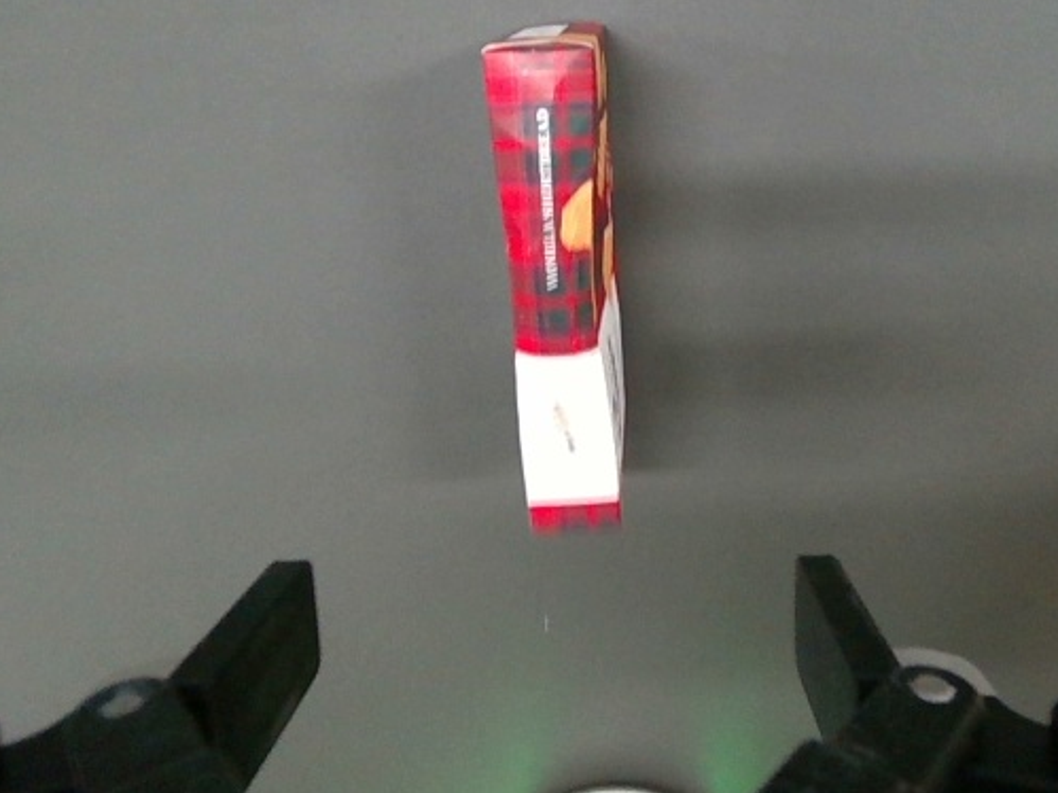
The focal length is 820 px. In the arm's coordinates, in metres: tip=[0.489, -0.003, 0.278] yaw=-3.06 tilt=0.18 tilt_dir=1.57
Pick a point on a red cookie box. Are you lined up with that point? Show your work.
Red cookie box: at (565, 268)
Spot straight below the gripper: (581, 287)
Offset right in the picture ≈ -0.006 m
Offset up in the picture ≈ 0.009 m
Picture right, in the arm's axes = (cos(yaw), sin(yaw)) = (cos(-3.06), sin(-3.06)) = (-0.997, -0.082)
Picture up, in the arm's axes = (-sin(yaw), cos(yaw)) = (0.082, -0.997)
Move = offset right · picture right + offset up · picture up = -0.006 · (-0.997, -0.082) + 0.009 · (0.082, -0.997) = (0.007, -0.008) m
New position = tip + move = (0.489, -0.003) + (0.007, -0.008) = (0.496, -0.011) m
Length of the move = √(0.007² + (-0.008)²) = 0.011 m
Lined up (within 0.02 m)? 0.011 < 0.02, so yes
